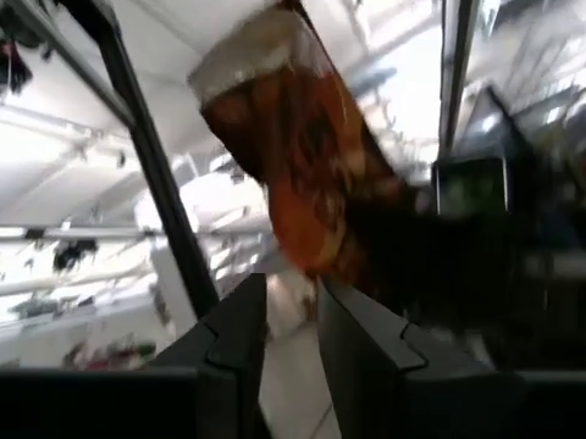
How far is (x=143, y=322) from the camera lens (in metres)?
5.152

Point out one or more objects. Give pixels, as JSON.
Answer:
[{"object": "bag", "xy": [304, 171]}]

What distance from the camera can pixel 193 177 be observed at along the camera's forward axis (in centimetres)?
401.5

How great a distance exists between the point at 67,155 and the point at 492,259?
3400 mm

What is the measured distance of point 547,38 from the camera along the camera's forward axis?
4.029m

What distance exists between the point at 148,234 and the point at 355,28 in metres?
2.598

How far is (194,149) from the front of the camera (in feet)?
12.339

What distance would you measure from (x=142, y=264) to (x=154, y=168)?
5.061 meters

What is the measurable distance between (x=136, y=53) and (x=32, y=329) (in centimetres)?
409.6

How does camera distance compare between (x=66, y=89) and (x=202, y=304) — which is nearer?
(x=202, y=304)

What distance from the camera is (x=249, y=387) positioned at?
0.068 meters

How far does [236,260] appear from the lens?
530.3cm

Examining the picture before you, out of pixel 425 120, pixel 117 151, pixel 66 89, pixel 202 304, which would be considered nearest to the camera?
pixel 202 304

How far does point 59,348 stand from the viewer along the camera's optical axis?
4668 millimetres

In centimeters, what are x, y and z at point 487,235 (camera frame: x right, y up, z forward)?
(9.5, -0.8, 20.3)

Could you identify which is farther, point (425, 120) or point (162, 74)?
point (425, 120)

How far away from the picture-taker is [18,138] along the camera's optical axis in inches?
100.43

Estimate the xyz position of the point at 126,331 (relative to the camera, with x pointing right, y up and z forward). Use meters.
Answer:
(-2.215, -1.484, 5.038)
